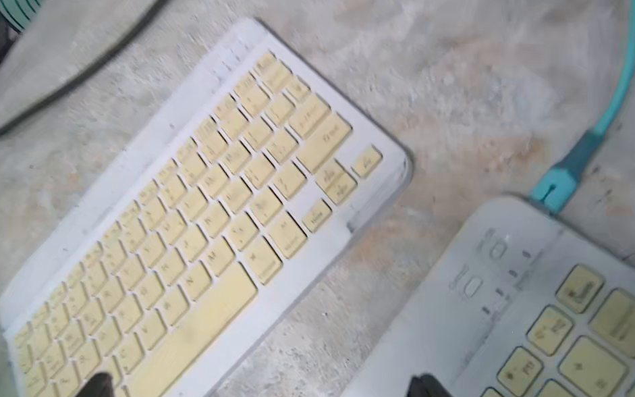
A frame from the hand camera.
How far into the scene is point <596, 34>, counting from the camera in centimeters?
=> 19.7 cm
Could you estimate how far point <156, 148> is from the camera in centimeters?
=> 26.9 cm
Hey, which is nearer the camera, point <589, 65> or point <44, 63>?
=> point <589, 65>
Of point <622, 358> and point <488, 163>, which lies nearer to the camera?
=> point <622, 358>
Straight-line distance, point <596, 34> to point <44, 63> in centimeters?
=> 39.1 cm
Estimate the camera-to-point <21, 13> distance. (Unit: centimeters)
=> 42.9 cm
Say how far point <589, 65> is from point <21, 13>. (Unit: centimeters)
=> 50.1 cm
